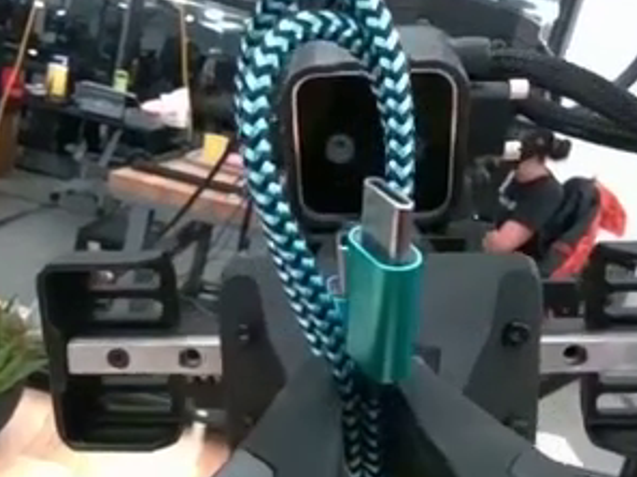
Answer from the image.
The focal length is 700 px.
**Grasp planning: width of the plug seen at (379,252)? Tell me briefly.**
About 10 millimetres.

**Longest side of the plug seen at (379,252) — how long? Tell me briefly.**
I'd say 27 millimetres.

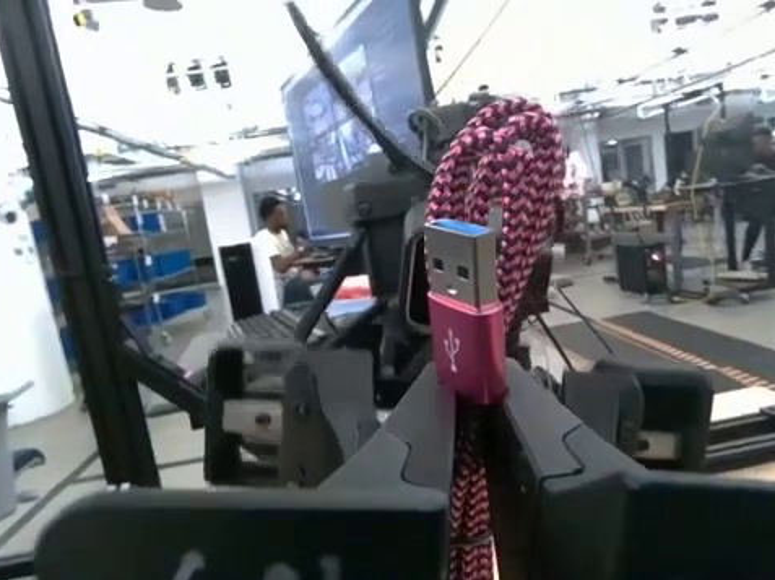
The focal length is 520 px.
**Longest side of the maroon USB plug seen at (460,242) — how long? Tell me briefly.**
I'd say 31 millimetres.

